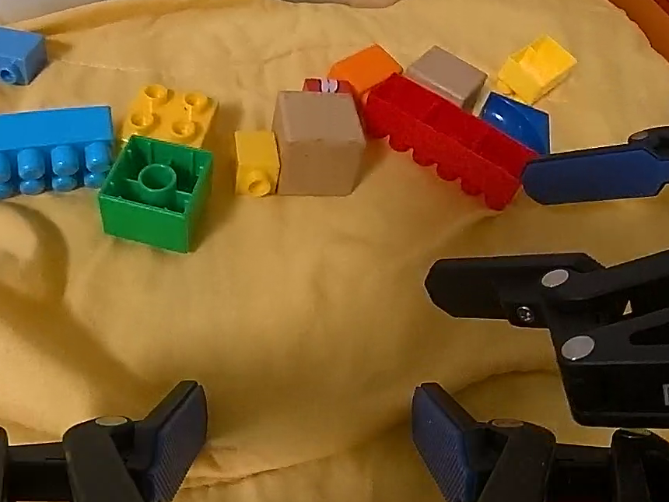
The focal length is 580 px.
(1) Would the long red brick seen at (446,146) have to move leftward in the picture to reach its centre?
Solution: yes
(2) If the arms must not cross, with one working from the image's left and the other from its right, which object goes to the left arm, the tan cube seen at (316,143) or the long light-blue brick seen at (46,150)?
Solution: the long light-blue brick
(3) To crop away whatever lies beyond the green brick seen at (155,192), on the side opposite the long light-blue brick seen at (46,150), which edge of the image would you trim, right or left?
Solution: right
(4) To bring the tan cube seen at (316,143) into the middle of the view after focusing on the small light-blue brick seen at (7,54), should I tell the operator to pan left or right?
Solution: right
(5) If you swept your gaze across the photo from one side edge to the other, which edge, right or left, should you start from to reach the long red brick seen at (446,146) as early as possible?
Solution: right
